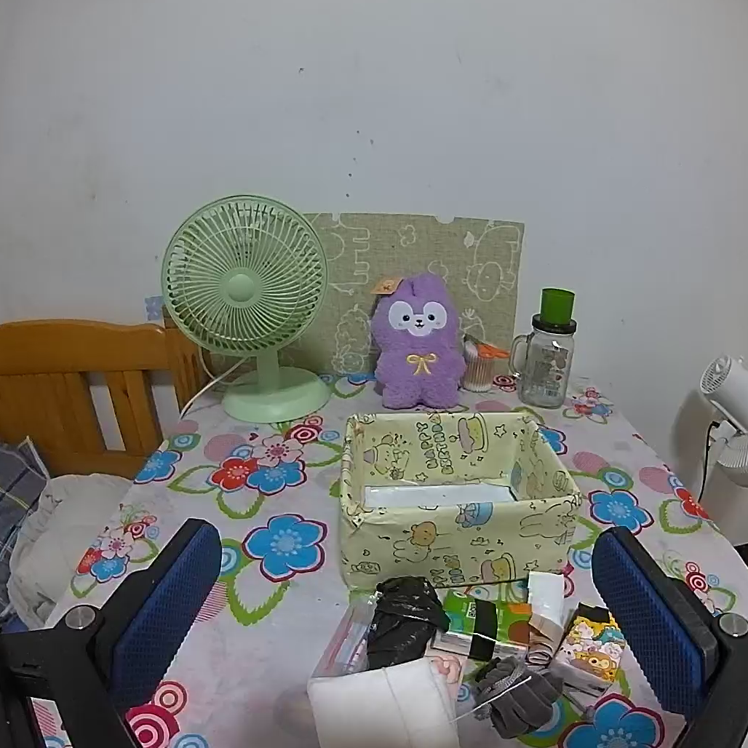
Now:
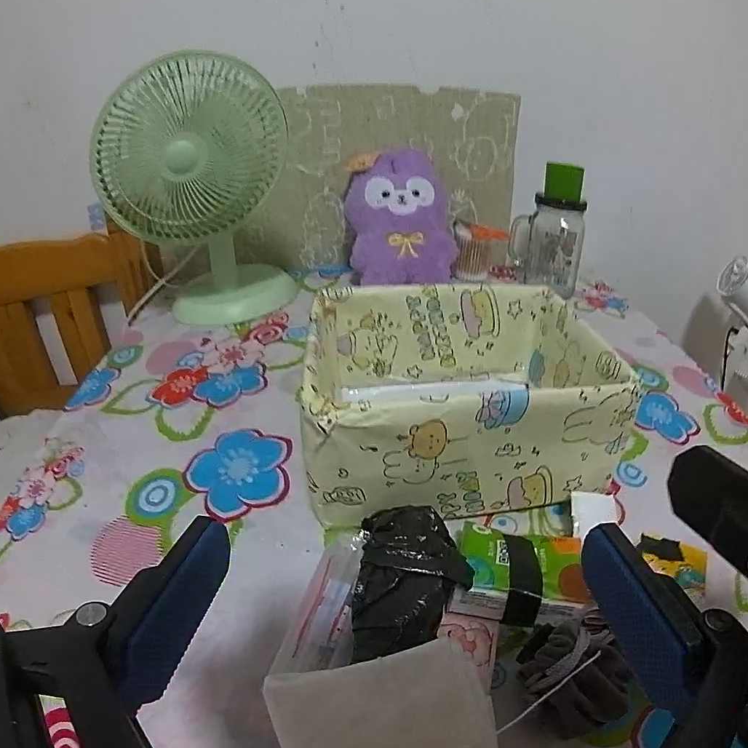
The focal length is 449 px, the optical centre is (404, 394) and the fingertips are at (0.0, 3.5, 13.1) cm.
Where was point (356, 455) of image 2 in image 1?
[375, 542]
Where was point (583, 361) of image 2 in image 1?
[545, 476]
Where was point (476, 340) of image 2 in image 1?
[470, 454]
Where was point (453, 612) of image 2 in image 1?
[436, 648]
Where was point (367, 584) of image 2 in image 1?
[378, 624]
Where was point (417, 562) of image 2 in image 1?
[412, 611]
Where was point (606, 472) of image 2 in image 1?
[557, 558]
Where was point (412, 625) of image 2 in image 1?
[406, 651]
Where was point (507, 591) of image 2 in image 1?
[472, 635]
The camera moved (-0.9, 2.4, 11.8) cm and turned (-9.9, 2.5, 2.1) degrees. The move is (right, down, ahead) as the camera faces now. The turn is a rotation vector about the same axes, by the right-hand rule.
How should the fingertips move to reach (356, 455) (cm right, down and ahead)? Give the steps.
In image 1: (375, 542)
Lens distortion: small
With the camera's turn undone = (375, 542) rotated by (9.9, -2.5, -2.1) degrees = (361, 461)
Disparity in y = 461 - 455 = 6 px, too small to triangulate
Depth by eye ≈ 22.4 cm
Right of the camera = (x - centre x) · depth / focal length = (356 - 404) · 22.4 / 449 = -2.4 cm
Down from the camera = (y - centre y) · depth / focal length = (455 - 394) · 22.4 / 449 = 3.0 cm
Offset = (right, down, depth) - fingertips = (-2.4, 3.0, 22.4) - (0.0, 3.5, 13.1) = (-2.4, -0.5, 9.3) cm
If I closed now, would that point be between the fingertips? no
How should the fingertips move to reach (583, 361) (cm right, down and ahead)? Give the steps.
In image 1: (545, 476)
Lens distortion: small
With the camera's turn undone = (545, 476) rotated by (9.9, -2.5, -2.1) degrees = (523, 392)
Disparity in x = 523 - 583 = -60 px
Pixels from centre = 523 - 404 = 119 px
Depth = (focal length · move right - pixels from centre · move ahead) / disparity = (449 · (-0.9) - 119 · 11.8) / (-60) = (-404.1 - 1404.2) / (-60) = -1808.3 / (-60) = 30.1 cm
Right of the camera ≈ 12.7 cm
Down from the camera ≈ -2.4 cm
Offset = (right, down, depth) - fingertips = (12.7, -2.4, 30.1) - (0.0, 3.5, 13.1) = (12.7, -5.9, 17.0) cm
If I closed now, would that point be between the fingertips? no
